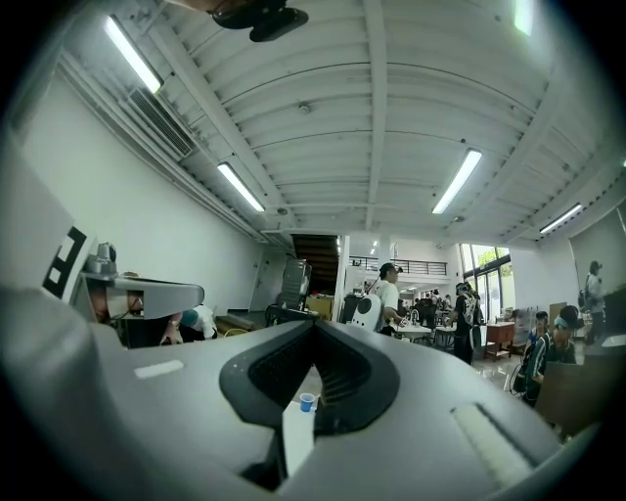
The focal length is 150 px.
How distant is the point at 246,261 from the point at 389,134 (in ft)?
13.54

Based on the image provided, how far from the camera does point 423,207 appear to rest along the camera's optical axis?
2.23 m

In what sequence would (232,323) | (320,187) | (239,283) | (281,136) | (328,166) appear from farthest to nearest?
(239,283), (232,323), (320,187), (328,166), (281,136)

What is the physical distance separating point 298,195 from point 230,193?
4.744 ft

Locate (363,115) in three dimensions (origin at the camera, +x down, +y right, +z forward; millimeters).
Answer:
(-1320, 475, 1149)

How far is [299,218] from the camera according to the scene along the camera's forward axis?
131.90 inches

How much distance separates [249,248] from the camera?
157.81 inches

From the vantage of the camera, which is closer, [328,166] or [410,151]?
[410,151]

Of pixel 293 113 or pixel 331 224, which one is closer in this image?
pixel 293 113

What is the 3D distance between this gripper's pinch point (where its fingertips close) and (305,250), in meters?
3.94

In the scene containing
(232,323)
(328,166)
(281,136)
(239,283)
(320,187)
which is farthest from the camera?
(239,283)

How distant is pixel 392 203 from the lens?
2.32 m

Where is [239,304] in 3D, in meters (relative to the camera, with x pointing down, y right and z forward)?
(1.550, -2.075, 3.580)

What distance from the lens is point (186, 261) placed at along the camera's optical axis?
7.403ft

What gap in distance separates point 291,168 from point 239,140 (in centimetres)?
81.5

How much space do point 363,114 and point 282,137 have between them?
0.96 metres

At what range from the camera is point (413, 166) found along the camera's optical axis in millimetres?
1560

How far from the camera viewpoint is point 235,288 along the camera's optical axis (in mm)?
3481

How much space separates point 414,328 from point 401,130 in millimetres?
2846

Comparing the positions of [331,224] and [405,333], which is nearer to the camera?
[405,333]

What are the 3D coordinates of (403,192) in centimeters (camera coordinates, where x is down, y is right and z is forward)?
(-86.2, 136.4, 202.6)

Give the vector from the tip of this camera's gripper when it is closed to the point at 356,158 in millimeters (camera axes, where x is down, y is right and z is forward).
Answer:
(-1185, 519, 1557)

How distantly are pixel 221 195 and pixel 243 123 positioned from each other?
6.098 feet

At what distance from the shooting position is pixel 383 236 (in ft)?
9.48

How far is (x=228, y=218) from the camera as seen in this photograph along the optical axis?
3.04m

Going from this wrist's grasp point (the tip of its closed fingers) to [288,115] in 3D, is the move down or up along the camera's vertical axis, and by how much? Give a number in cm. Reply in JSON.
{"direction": "up", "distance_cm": 145.7}

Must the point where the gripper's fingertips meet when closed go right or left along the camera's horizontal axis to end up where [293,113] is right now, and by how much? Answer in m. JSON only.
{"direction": "left", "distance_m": 0.224}
